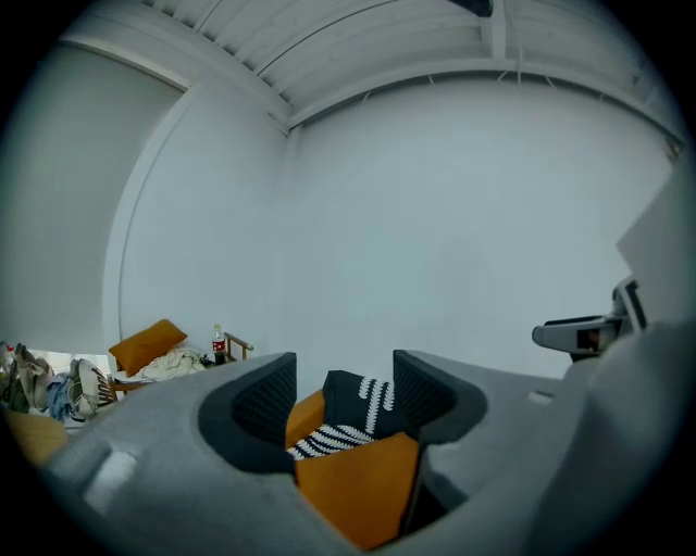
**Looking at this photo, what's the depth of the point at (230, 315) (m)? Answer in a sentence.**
The point at (230, 315) is at a depth of 0.952 m.

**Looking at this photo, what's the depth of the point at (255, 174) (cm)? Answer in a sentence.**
Along the camera's viewing axis, the point at (255, 174) is 109.3 cm out.

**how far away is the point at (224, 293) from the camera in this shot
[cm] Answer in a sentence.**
Seen from the camera, the point at (224, 293) lies at a depth of 92.9 cm.

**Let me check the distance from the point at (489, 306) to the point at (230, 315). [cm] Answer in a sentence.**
The actual distance between the point at (489, 306) and the point at (230, 315) is close to 145.7 cm.

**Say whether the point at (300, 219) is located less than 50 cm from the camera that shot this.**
no

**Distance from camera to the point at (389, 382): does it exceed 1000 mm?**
no

